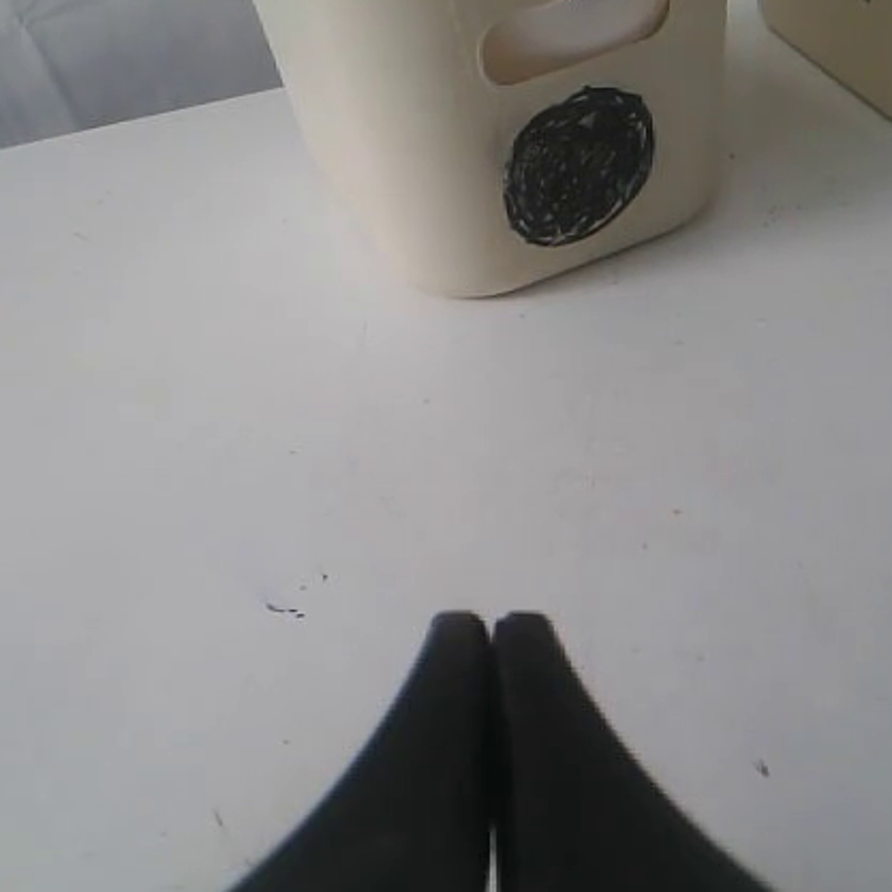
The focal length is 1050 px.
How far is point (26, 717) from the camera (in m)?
0.313
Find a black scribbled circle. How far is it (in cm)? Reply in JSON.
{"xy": [580, 161], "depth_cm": 41.9}
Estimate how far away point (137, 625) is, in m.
0.334
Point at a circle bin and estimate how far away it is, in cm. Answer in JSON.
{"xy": [501, 165], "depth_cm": 40.7}
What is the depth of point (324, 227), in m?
0.533
